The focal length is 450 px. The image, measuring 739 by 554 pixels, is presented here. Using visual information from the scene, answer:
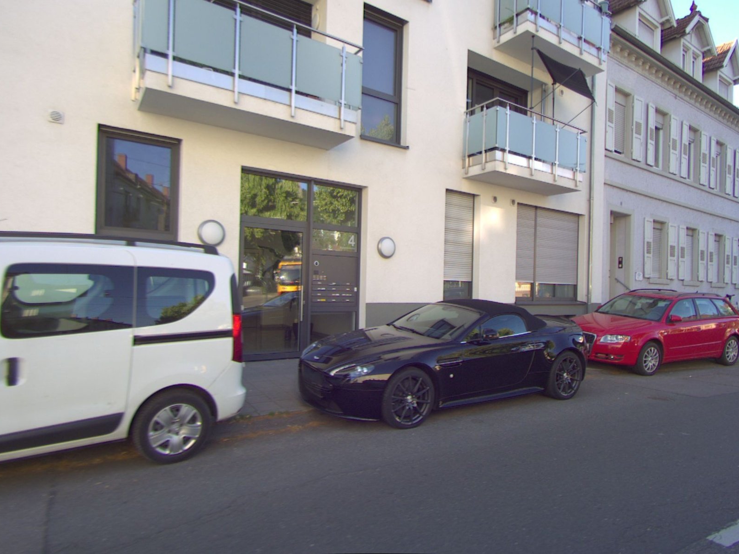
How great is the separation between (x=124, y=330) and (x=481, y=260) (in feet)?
26.9

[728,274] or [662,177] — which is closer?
[662,177]

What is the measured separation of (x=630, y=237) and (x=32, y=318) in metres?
15.3

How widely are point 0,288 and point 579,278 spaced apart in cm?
1263

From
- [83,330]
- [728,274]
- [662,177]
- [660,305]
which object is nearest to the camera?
[83,330]

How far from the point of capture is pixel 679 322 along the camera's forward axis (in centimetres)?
856

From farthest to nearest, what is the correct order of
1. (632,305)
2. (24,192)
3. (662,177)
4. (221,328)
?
(662,177)
(632,305)
(24,192)
(221,328)

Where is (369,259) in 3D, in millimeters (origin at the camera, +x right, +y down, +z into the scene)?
(8, -327, 8742)

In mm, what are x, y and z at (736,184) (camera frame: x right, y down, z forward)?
(16411, -3951, 19892)

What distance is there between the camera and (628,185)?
1409 centimetres

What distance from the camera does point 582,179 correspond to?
12.6 metres

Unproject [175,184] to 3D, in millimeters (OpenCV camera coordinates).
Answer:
(-2938, -1352, 7004)

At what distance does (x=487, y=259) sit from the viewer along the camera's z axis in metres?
10.5

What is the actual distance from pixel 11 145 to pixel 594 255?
1308cm

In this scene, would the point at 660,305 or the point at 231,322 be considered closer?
the point at 231,322

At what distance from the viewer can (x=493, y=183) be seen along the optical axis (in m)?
10.6

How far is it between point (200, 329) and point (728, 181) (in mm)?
22768

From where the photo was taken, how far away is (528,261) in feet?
38.2

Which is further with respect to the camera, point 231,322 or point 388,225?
point 388,225

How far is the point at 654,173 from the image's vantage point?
1514 centimetres

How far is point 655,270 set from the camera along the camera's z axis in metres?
15.5

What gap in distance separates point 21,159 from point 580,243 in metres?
12.3

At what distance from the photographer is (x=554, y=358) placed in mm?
6169
